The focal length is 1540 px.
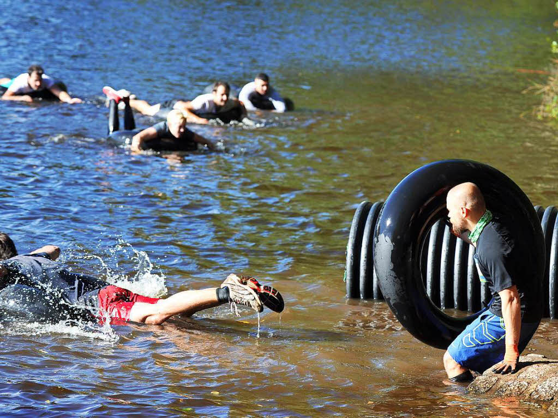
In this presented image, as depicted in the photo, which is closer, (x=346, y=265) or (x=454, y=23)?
(x=346, y=265)

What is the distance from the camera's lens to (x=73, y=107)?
110 feet

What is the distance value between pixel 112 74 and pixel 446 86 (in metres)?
9.21

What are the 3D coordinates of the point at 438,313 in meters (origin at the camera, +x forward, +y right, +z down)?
(11.82, 1.23, 0.81)

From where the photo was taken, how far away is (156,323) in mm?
13617

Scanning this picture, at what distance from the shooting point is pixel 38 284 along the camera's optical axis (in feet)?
43.8

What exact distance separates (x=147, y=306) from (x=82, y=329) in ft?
2.25

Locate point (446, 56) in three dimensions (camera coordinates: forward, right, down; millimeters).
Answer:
(53280, 5812, -5301)

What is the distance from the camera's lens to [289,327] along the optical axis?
13977 mm

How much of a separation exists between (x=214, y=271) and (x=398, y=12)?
194ft

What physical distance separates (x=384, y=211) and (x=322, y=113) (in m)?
23.5

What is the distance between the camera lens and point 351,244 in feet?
49.5

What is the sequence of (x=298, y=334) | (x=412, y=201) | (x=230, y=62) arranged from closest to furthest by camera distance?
1. (x=412, y=201)
2. (x=298, y=334)
3. (x=230, y=62)

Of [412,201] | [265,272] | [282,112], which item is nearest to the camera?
[412,201]

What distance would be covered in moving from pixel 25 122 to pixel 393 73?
1820cm

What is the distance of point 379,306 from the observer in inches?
599

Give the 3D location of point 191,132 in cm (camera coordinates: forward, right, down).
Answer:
(2761, -157, -138)

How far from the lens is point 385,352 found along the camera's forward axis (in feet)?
41.8

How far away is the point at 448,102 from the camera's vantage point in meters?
38.1

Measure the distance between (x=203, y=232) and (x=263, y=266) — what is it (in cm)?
238

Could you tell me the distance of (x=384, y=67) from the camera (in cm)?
4800

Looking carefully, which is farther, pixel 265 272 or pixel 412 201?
pixel 265 272

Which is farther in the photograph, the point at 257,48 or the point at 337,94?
the point at 257,48
